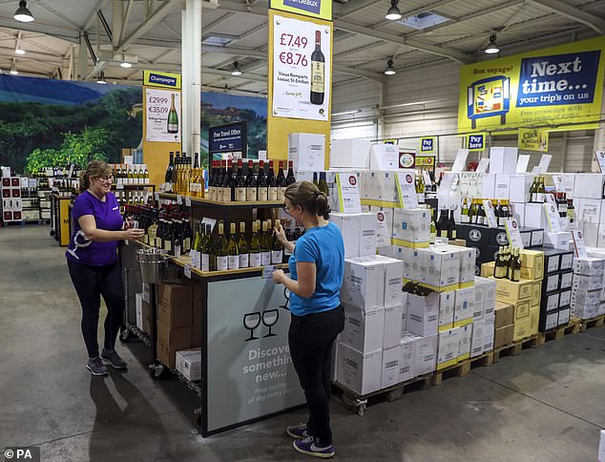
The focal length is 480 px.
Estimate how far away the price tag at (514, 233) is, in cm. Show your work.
Endpoints: (509, 218), (517, 249)
Real size ~ 32.3 cm
Size in pixels = sqrt((517 - 509)**2 + (249 - 218)**2) = 32 px
Depth = focal length * real size / size in pixels = 480 * 32.3 / 32 = 484.5 cm
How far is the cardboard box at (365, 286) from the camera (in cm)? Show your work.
Endpoints: (363, 257), (363, 310)
Real size ~ 35.4 cm
Size in pixels = 310 - 257 = 53 px
Depth = focal length * real size / size in pixels = 480 * 35.4 / 53 = 320.6 cm
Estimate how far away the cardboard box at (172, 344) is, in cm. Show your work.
Endpoints: (158, 321), (173, 367)
Real size ~ 35.1 cm
Size in pixels = sqrt((173 - 158)**2 + (367 - 321)**2) = 48 px
Depth = focal length * real size / size in pixels = 480 * 35.1 / 48 = 351.0 cm
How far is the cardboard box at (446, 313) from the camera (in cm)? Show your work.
Endpoints: (447, 291), (445, 330)
Real size ~ 30.5 cm
Size in pixels = sqrt((447 - 445)**2 + (330 - 291)**2) = 39 px
Depth = focal length * real size / size in pixels = 480 * 30.5 / 39 = 375.4 cm
